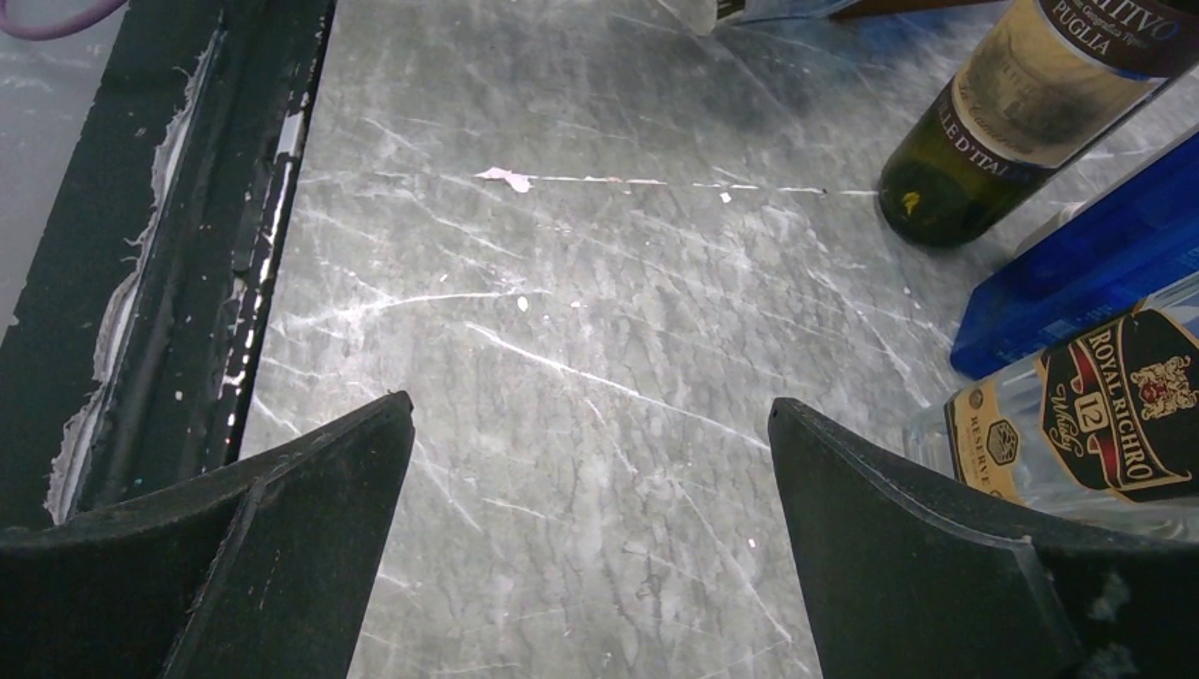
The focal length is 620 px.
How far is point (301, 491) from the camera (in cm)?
9.9
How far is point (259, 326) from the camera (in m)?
0.319
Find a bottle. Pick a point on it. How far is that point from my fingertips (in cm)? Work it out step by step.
Where the fingertips would meet: pixel (586, 414), depth: about 14.9 cm
Bottle: pixel (1076, 60), depth: about 24.8 cm
Forward = object depth - fingertip depth = 24.8 - 14.9 = 9.9 cm
Right of the fingertips: about 19.6 cm
Down from the fingertips: about -13.2 cm
Straight-line distance = sqrt(forward^2 + right^2 + down^2) = sqrt(9.9^2 + 19.6^2 + (-13.2)^2) = 25.6 cm
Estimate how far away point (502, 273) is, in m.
0.344
